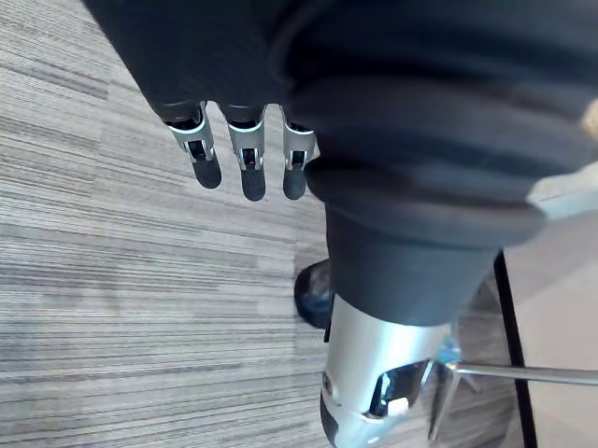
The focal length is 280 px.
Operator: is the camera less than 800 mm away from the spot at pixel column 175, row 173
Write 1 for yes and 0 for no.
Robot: 1
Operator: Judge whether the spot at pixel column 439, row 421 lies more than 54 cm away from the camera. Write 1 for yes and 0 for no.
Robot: 1
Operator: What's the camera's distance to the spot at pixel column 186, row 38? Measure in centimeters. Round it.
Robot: Around 7 cm.
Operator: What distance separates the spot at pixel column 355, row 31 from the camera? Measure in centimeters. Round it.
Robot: Around 5 cm.
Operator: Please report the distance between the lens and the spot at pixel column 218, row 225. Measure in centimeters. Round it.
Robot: Around 52 cm.
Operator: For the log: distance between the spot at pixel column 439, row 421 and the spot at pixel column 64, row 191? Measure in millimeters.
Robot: Around 976 mm.
